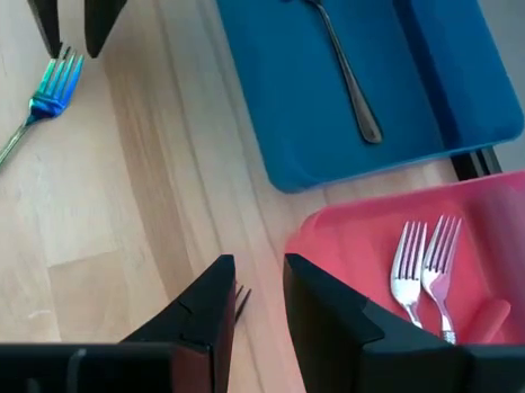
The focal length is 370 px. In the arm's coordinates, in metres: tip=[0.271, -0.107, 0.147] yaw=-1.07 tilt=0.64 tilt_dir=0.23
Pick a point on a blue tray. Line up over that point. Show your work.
Blue tray: pixel (417, 43)
Where the gripper would land: (200, 286)
Offset right in the image ≈ 0.189 m
Offset up in the image ≈ 0.214 m
Image right, in the arm's axes = (cos(yaw), sin(yaw)) = (cos(-1.07), sin(-1.07)) = (0.480, -0.877)
Image up, in the arm's axes = (-sin(yaw), cos(yaw)) = (0.877, 0.480)
Move = offset right × image right + offset up × image up = 0.189 × (0.480, -0.877) + 0.214 × (0.877, 0.480) = (0.278, -0.063) m
Goal = tip + move = (0.271, -0.107) + (0.278, -0.063) = (0.549, -0.170) m
Distance to move = √(0.278² + (-0.063)²) = 0.285 m
Lined up to begin with (within 0.02 m)? 0.285 ≥ 0.02, so no
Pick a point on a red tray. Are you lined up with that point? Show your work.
Red tray: pixel (517, 303)
Where the gripper would land: (200, 286)
Offset right in the image ≈ 0.247 m
Offset up in the image ≈ -0.012 m
Image right, in the arm's axes = (cos(yaw), sin(yaw)) = (cos(-1.07), sin(-1.07)) = (0.480, -0.877)
Image up, in the arm's axes = (-sin(yaw), cos(yaw)) = (0.877, 0.480)
Move = offset right × image right + offset up × image up = 0.247 × (0.480, -0.877) + (-0.012) × (0.877, 0.480) = (0.108, -0.222) m
Goal = tip + move = (0.271, -0.107) + (0.108, -0.222) = (0.379, -0.329) m
Distance to move = √(0.108² + (-0.222)²) = 0.247 m
Lined up (within 0.02 m)? 0.247 ≥ 0.02, so no
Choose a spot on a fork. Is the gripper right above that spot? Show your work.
Fork: pixel (49, 101)
Where the gripper would land: (200, 286)
Offset right in the image ≈ -0.112 m
Offset up in the image ≈ 0.125 m
Image right, in the arm's axes = (cos(yaw), sin(yaw)) = (cos(-1.07), sin(-1.07)) = (0.480, -0.877)
Image up, in the arm's axes = (-sin(yaw), cos(yaw)) = (0.877, 0.480)
Move = offset right × image right + offset up × image up = -0.112 × (0.480, -0.877) + 0.125 × (0.877, 0.480) = (0.056, 0.158) m
Goal = tip + move = (0.271, -0.107) + (0.056, 0.158) = (0.327, 0.051) m
Distance to move = √(0.056² + 0.158²) = 0.168 m
Lined up (within 0.02 m)? 0.168 ≥ 0.02, so no
